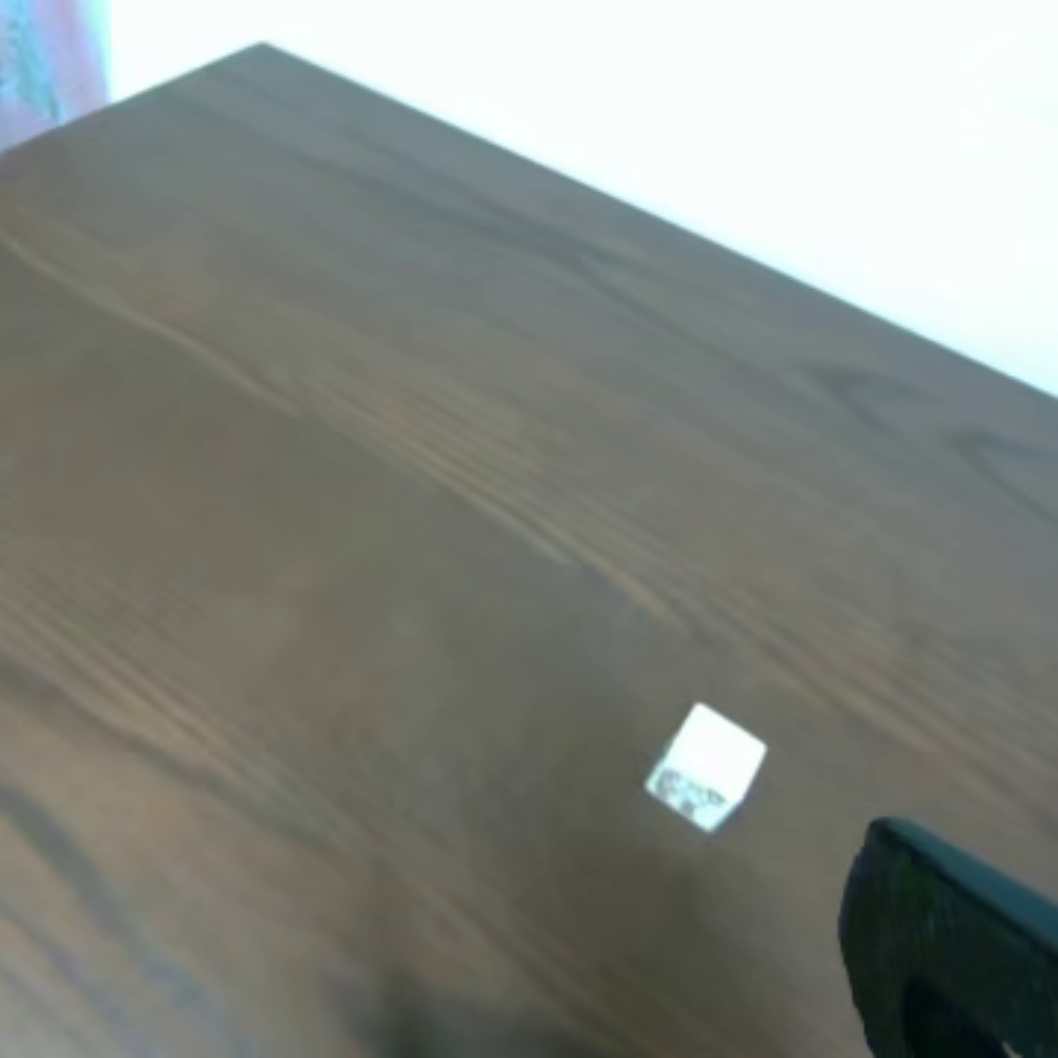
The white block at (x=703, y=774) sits 357 millimetres from the camera.
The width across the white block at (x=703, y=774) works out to 32 millimetres.
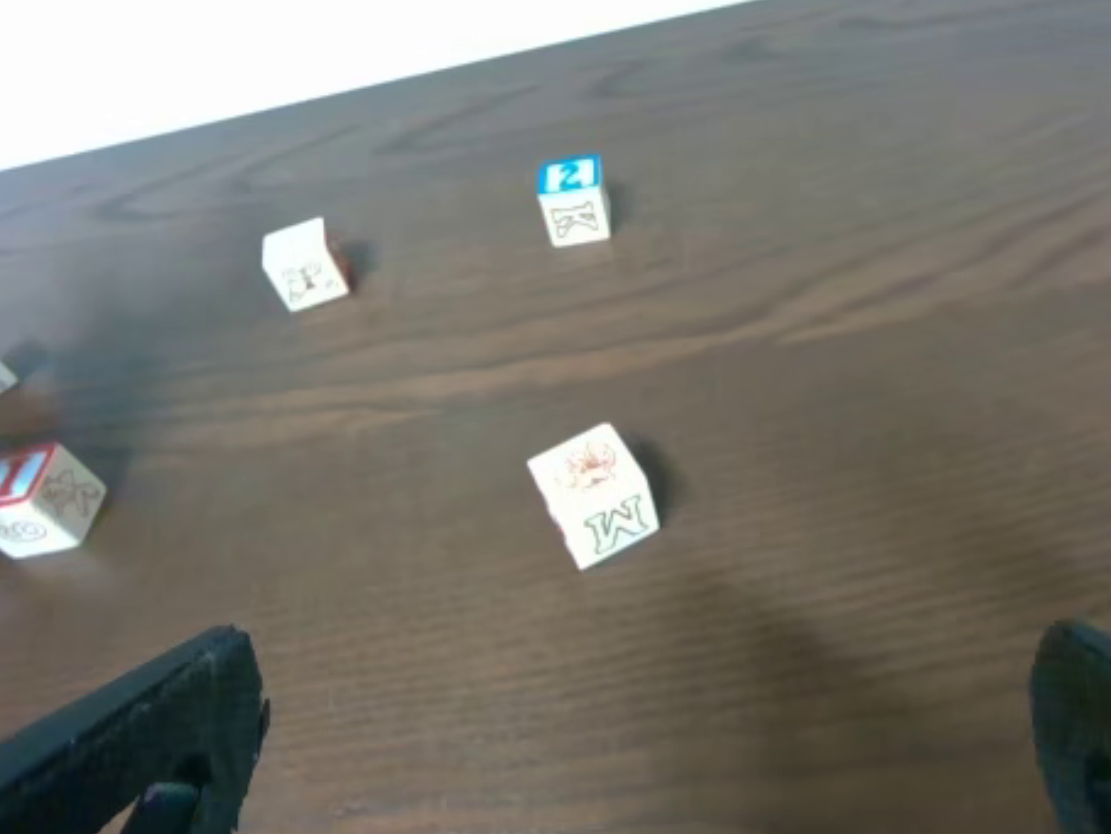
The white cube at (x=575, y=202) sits 372 millimetres from the camera.
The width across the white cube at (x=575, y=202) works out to 32 millimetres.
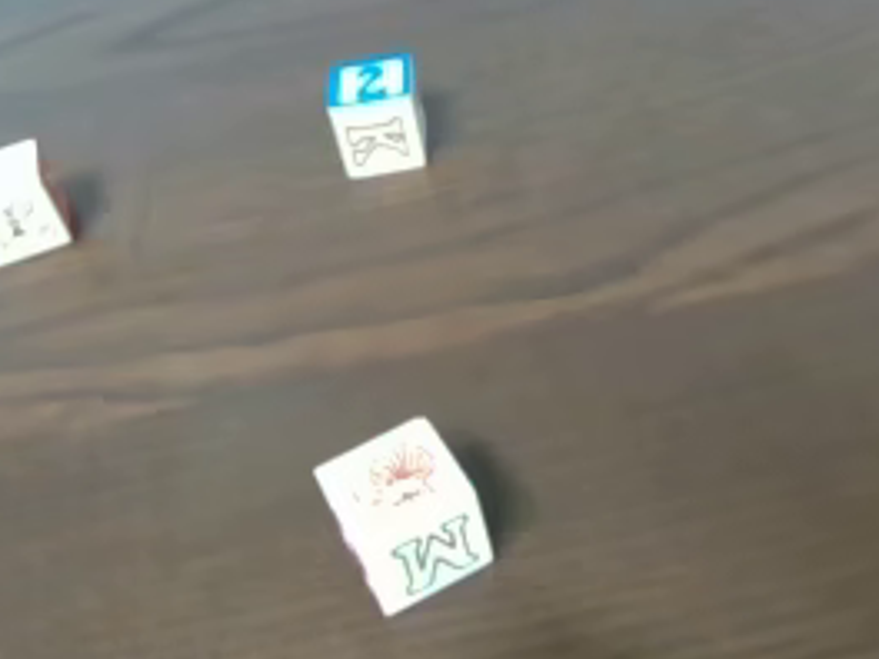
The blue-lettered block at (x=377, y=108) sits 371 millimetres from the camera.
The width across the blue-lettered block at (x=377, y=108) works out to 32 millimetres.
